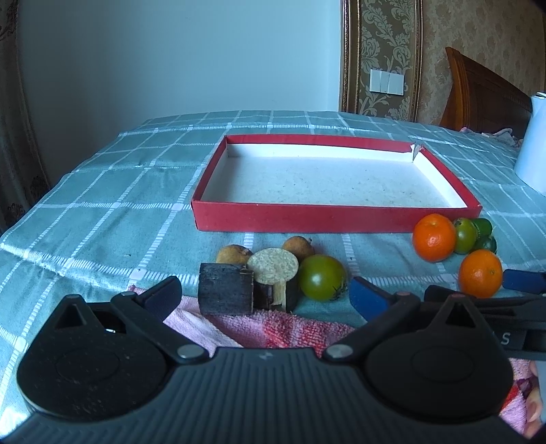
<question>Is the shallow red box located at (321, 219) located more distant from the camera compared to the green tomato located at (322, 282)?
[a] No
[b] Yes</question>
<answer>b</answer>
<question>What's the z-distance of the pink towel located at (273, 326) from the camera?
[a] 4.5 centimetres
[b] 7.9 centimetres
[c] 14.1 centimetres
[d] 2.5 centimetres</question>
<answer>c</answer>
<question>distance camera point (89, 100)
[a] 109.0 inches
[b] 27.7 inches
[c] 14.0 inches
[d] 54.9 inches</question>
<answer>b</answer>
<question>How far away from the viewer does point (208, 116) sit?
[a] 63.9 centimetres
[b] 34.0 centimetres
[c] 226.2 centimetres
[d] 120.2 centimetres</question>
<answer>a</answer>
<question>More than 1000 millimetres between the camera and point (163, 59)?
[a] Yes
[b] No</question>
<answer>b</answer>
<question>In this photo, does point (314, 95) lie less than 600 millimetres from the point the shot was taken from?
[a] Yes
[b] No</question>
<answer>b</answer>
